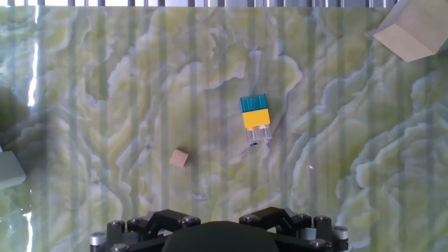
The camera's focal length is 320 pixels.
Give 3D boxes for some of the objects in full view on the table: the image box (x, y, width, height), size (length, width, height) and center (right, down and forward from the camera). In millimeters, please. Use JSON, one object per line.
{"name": "yellow and teal block", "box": [241, 94, 31, 51], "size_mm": [61, 33, 32], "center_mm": [41, -8, 411]}

